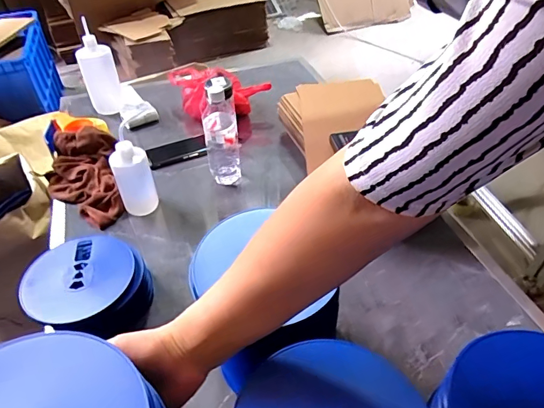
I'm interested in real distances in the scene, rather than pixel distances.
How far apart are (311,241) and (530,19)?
193mm

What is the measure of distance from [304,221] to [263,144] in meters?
0.800

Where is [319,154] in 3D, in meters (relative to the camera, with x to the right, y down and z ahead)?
(0.100, -0.104, 0.878)

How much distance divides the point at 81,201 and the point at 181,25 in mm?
1610

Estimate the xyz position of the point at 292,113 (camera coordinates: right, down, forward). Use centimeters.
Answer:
(4.8, -21.7, 99.5)

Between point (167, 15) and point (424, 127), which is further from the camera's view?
point (167, 15)

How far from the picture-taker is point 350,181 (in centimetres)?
29.5

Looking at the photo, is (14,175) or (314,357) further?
(14,175)

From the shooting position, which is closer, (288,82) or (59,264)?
(59,264)

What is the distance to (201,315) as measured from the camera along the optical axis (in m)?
0.371

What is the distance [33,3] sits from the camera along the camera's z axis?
228.4 cm

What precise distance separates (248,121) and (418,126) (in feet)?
2.993

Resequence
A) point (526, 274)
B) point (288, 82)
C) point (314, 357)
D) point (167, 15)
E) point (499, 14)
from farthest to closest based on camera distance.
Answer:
1. point (167, 15)
2. point (288, 82)
3. point (526, 274)
4. point (314, 357)
5. point (499, 14)

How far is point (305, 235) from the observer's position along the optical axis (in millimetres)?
322

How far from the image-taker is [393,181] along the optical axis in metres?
0.271

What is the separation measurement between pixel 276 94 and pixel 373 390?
1.151 m

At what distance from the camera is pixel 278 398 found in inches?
14.99

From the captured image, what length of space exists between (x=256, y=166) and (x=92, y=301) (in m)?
0.507

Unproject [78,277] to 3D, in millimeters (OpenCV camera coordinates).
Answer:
(-313, 119, 675)

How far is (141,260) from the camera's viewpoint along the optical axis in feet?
2.345

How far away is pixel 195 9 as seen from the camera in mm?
2385

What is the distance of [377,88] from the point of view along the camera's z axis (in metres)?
1.046

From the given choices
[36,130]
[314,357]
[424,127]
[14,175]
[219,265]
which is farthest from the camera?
[36,130]
